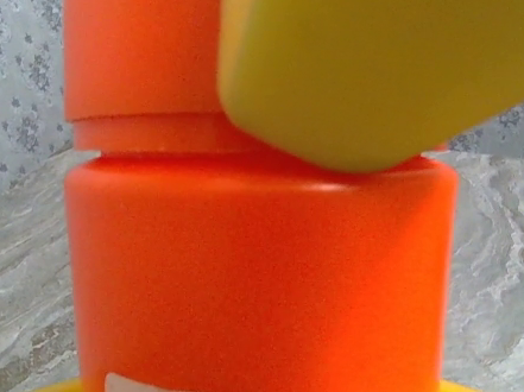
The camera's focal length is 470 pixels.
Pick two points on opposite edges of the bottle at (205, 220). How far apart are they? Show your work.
Actual size: about 4.3 cm
Opposite edges: (68, 220), (453, 220)
Apparent size = 453 - 68 = 385 px
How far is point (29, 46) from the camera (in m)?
0.615
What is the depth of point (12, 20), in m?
0.586
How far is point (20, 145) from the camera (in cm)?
62.8
